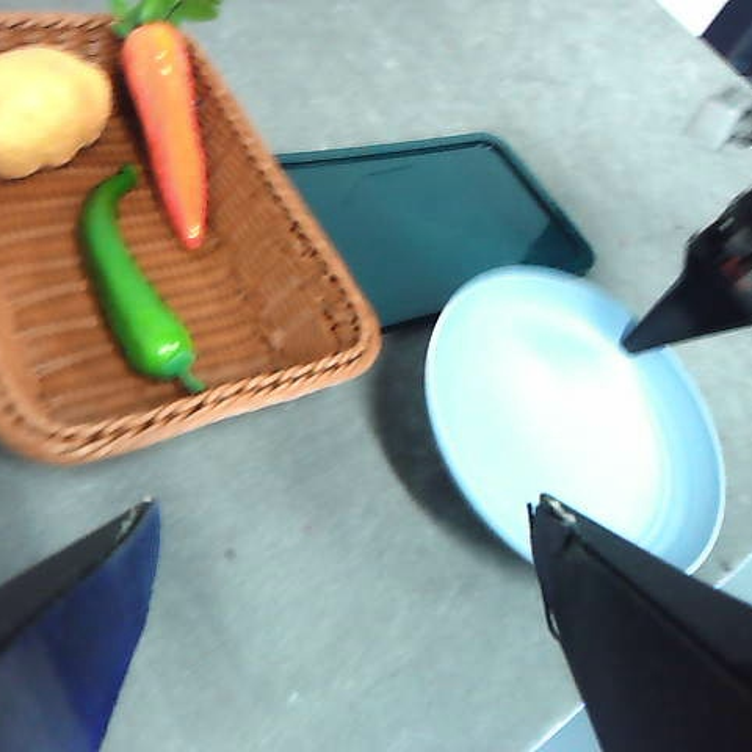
> Give the pixel coordinates of a carrot. Not visible? Then just say "n/a".
(168, 129)
> How distant is the wicker basket at pixel (304, 253) from the gripper fingertips? A rough figure will do. Say it as you would aloud. Not visible? Then just say "n/a".
Three hundred millimetres
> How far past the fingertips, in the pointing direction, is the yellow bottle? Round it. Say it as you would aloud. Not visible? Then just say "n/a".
n/a
> Is a green pepper visible? (Y/N)
Y
